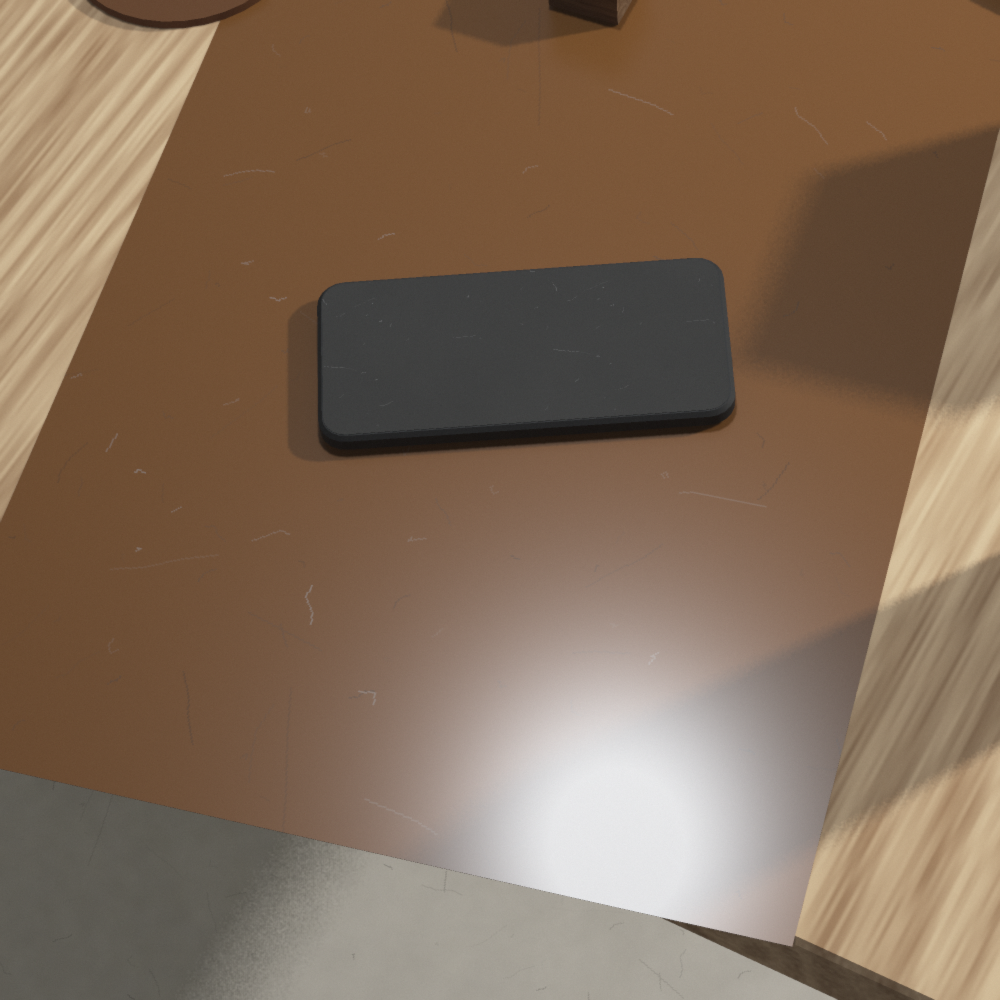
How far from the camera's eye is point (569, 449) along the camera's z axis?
112.8 cm

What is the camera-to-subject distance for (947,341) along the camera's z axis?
1144mm

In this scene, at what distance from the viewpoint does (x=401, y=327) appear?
115.3 centimetres

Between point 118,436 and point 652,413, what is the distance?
0.19m

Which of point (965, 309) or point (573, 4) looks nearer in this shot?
point (965, 309)

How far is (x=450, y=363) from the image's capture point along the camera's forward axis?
114.2 cm

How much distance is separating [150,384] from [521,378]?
0.449ft

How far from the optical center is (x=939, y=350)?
114.2cm

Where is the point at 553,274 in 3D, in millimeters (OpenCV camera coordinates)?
(20, -83, 1162)

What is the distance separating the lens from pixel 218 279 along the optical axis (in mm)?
1181

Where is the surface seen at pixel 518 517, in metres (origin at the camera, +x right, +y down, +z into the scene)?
(0.007, 0.006, 1.113)

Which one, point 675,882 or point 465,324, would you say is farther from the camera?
point 465,324

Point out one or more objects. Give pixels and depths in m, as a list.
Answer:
- phone (524, 354): 1.143 m

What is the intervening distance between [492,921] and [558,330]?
2.842 feet

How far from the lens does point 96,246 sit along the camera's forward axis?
47.02 inches

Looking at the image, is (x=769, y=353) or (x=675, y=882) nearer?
(x=675, y=882)

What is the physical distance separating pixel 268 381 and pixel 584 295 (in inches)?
4.71

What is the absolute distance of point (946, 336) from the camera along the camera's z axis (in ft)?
3.76
